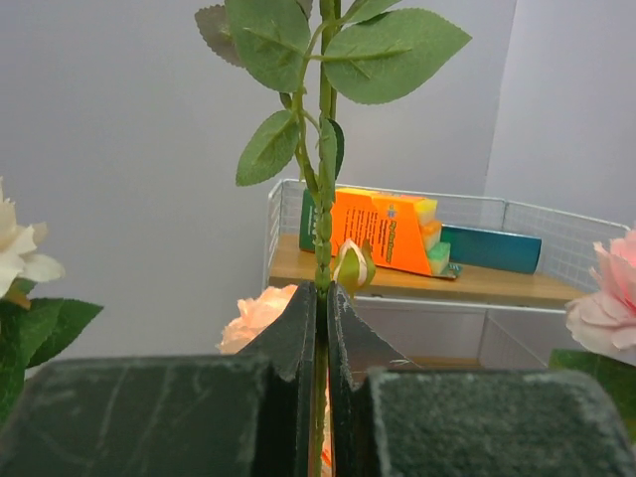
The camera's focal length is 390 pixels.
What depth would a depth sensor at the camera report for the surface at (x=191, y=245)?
approximately 48.9 centimeters
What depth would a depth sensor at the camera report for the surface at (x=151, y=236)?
approximately 47.5 centimeters
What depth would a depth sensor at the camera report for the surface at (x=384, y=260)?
approximately 37.4 centimeters
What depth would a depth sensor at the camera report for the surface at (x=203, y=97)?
approximately 47.1 centimeters
